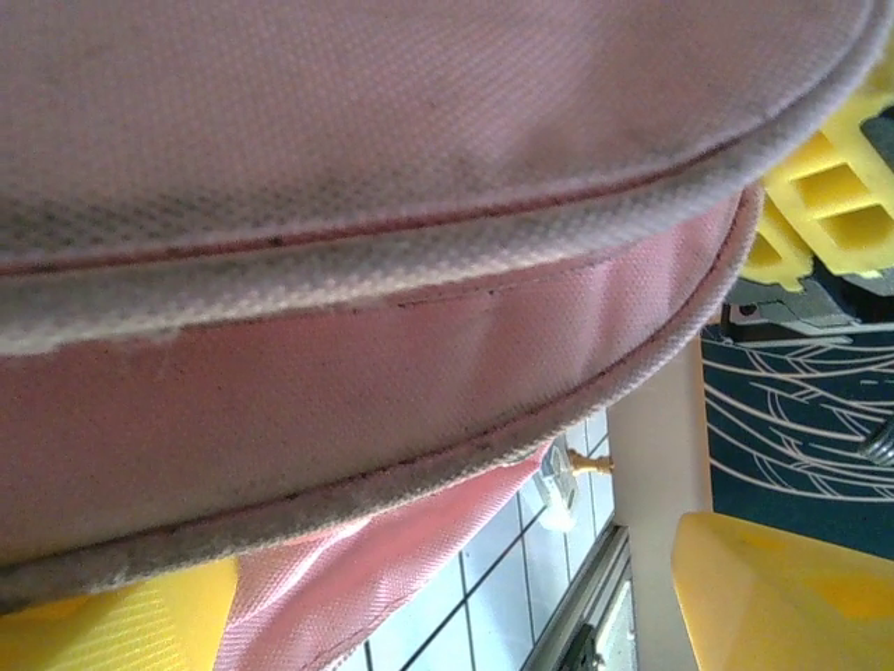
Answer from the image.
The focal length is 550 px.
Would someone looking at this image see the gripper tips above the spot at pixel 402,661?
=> yes
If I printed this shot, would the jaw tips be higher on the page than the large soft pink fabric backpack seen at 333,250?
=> no
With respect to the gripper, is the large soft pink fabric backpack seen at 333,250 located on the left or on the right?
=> left
